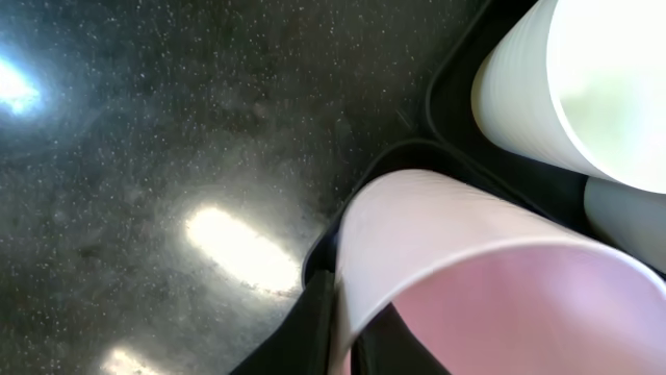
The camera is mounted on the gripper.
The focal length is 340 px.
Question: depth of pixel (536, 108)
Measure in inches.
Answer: It's 4.2 inches away.

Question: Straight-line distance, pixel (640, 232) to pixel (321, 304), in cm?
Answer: About 14.2 centimeters.

